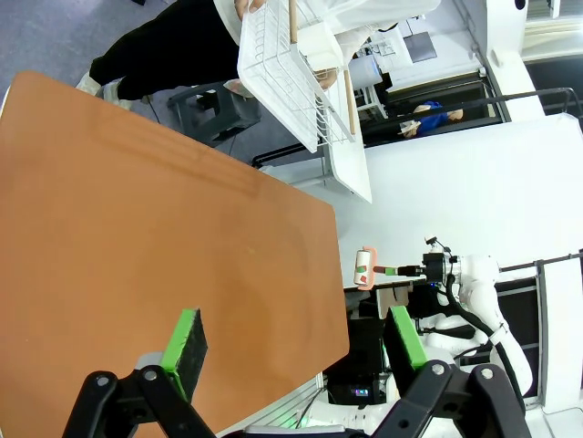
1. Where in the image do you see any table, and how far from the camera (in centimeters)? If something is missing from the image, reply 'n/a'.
(137, 229), 49.2 centimeters
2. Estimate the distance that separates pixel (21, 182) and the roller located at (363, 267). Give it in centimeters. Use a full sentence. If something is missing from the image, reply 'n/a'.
The Euclidean distance from pixel (21, 182) to the roller located at (363, 267) measures 91.1 centimeters.
